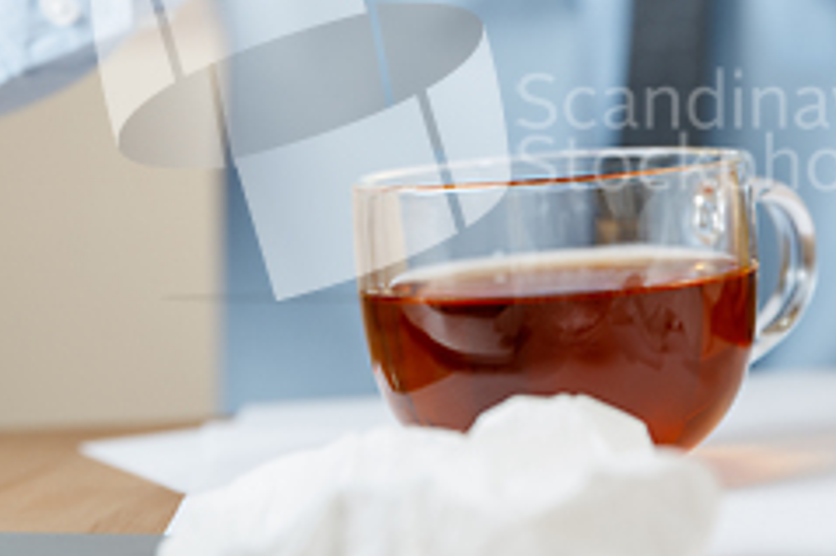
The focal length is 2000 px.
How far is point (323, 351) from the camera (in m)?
0.920
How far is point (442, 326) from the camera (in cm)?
50.4
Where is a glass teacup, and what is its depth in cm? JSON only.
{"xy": [575, 284], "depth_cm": 50.3}
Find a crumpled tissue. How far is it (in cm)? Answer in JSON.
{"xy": [452, 536], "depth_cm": 38.8}
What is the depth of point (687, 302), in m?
0.502
